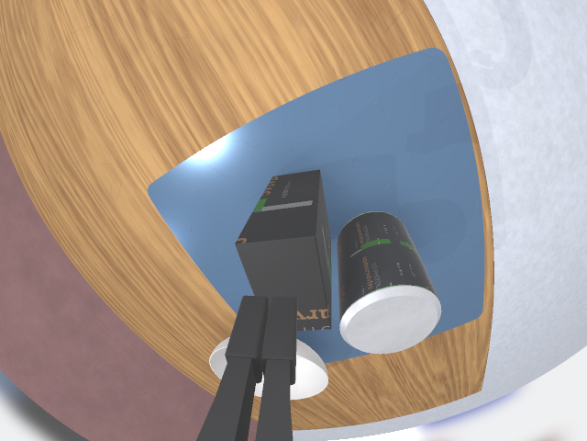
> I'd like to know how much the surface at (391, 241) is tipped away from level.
90°
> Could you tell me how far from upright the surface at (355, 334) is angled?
90°
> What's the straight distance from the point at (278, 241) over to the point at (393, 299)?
7.9 cm
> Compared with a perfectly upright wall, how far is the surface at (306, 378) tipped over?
39°
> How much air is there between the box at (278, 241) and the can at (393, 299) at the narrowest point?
0.6 cm
